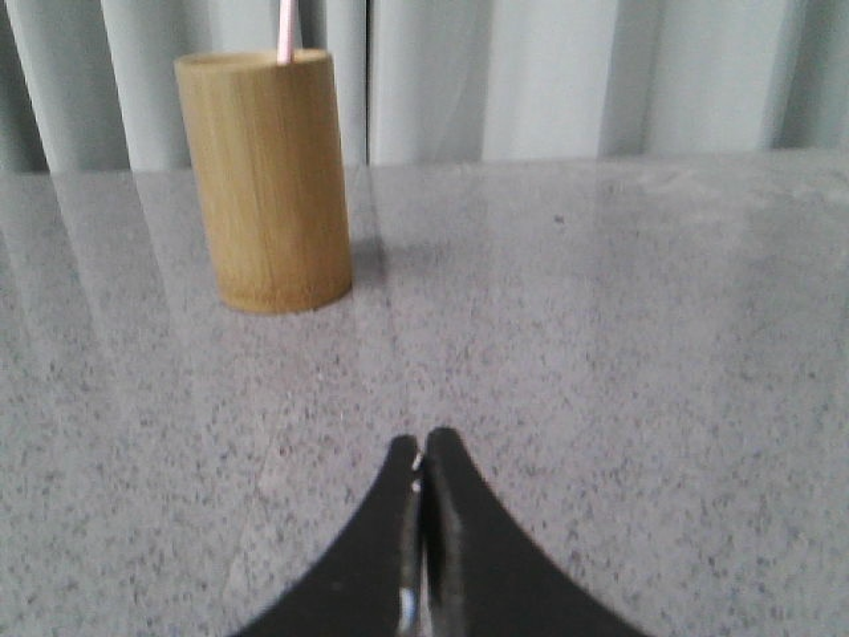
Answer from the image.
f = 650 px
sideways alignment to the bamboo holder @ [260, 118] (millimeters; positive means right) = -81
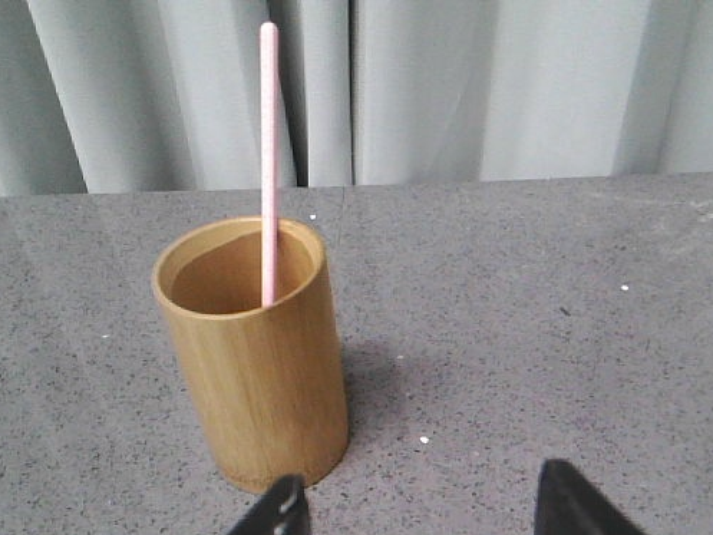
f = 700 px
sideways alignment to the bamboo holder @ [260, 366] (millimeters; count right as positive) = -75
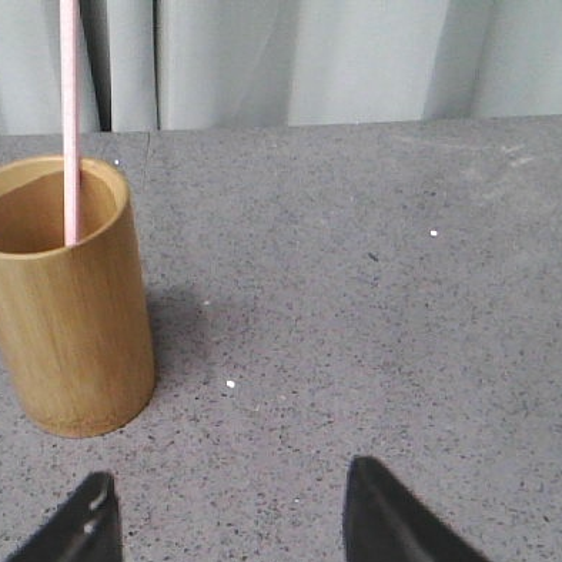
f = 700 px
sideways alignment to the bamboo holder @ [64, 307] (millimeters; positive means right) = -76
